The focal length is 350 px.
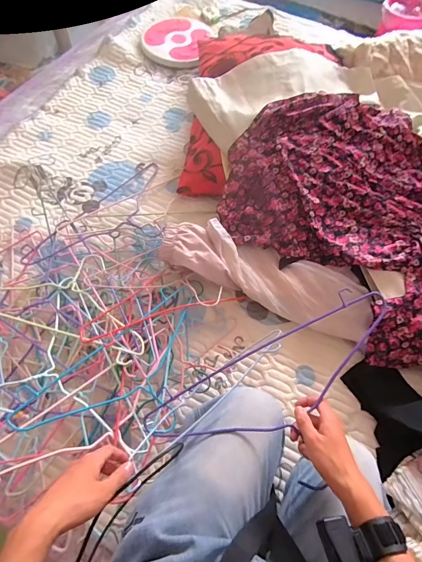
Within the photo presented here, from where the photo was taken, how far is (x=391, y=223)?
79.5 centimetres

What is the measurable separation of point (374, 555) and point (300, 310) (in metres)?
0.44

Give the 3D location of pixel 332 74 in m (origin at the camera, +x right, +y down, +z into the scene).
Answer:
(0.351, -0.596, 1.011)

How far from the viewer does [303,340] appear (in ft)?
2.52

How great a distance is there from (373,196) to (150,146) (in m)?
0.62

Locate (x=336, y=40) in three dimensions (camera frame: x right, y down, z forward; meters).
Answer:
(0.465, -0.893, 1.301)

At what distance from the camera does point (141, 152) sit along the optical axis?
1.00m

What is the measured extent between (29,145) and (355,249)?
2.955ft

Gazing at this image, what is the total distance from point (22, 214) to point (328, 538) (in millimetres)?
899

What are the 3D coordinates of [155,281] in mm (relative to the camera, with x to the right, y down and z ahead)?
(-125, 1, 786)

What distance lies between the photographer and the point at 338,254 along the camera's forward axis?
29.00 inches

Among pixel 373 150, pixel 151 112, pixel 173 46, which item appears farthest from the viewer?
pixel 173 46

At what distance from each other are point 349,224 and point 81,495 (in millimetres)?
717

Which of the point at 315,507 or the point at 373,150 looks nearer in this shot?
the point at 315,507

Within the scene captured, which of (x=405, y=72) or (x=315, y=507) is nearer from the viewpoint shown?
(x=315, y=507)

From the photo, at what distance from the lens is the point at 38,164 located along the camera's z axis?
935 millimetres

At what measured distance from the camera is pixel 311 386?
0.73 m

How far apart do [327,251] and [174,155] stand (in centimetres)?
51.3

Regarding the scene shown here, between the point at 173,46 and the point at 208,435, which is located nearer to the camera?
the point at 208,435

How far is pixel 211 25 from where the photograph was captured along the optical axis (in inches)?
50.93

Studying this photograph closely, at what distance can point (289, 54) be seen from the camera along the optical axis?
0.95 meters

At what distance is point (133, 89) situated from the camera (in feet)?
3.72

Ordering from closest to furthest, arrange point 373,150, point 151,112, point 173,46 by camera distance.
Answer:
1. point 373,150
2. point 151,112
3. point 173,46
